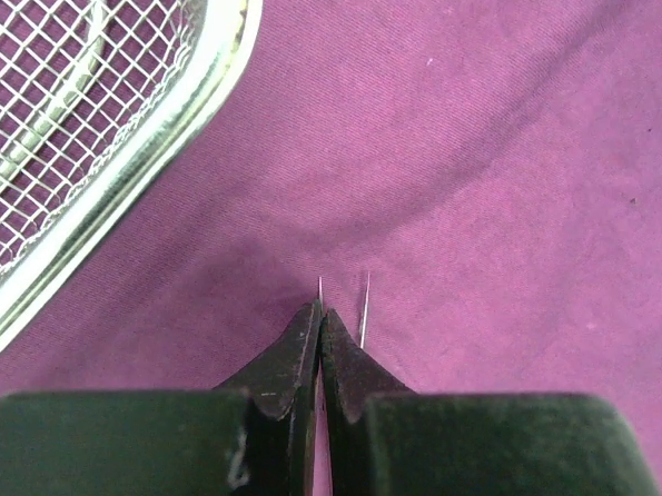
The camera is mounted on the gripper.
Quick one: depth of the point at (470, 66)?
[1] 6.4 centimeters
[2] 13.3 centimeters
2
Can you tell if the point at (401, 349) is closer to the camera than the point at (55, 348)?
[1] Yes
[2] No
2
Find the real distance, not the image one, between the point at (401, 349) and the point at (55, 348).
[1] 8.5 centimeters
[2] 11.9 centimeters
[3] 6.1 centimeters
2
Work out how far the point at (231, 32) is from the camera's viewpoint.
[1] 5.6 centimeters
[2] 2.7 centimeters
1
Work out how far the point at (414, 296) is from the camera's viewpoint.
[1] 10.4 centimeters
[2] 16.3 centimeters
[3] 25.5 centimeters
[4] 39.9 centimeters
2
Please tell me the depth of the point at (356, 51) as seen from the camera.
[1] 12.4 centimeters
[2] 19.0 centimeters
1
What is the depth value of the point at (575, 248)?
[1] 17.5 centimeters
[2] 11.1 centimeters
1
Calculate the distance from the point at (356, 51) to the point at (470, 66).
[1] 7.4 centimeters
[2] 3.6 centimeters
[3] 15.1 centimeters
2
